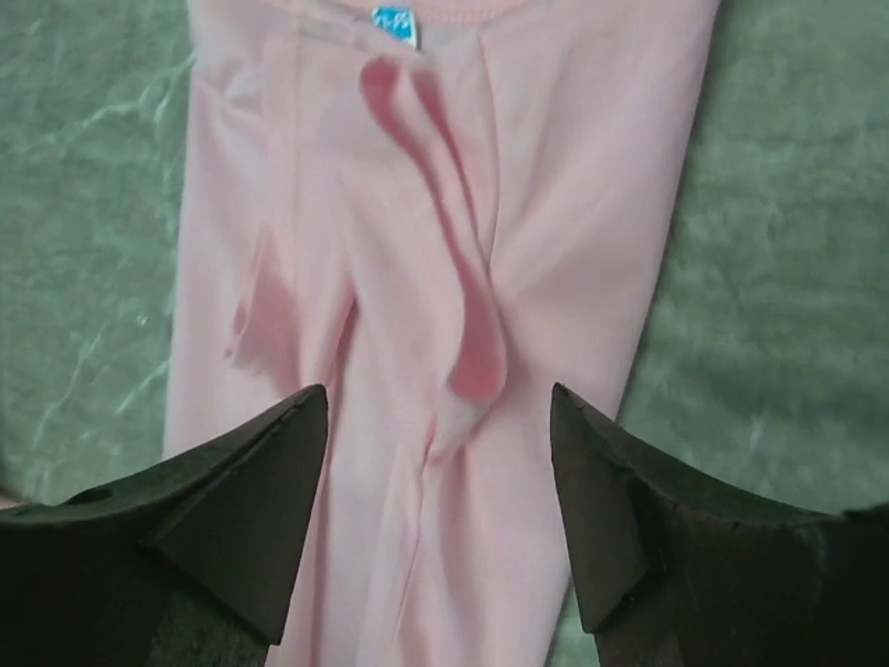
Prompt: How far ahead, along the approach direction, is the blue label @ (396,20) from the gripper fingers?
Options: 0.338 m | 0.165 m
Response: 0.165 m

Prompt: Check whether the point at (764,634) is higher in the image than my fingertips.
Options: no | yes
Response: no

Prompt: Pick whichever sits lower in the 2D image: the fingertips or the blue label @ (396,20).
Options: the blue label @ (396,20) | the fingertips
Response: the fingertips

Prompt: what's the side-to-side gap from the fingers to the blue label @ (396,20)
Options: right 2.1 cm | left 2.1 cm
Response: left 2.1 cm

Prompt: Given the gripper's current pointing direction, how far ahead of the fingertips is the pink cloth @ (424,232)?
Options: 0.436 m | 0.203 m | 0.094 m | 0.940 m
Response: 0.094 m

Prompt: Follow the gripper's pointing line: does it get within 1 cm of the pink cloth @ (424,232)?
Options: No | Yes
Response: No

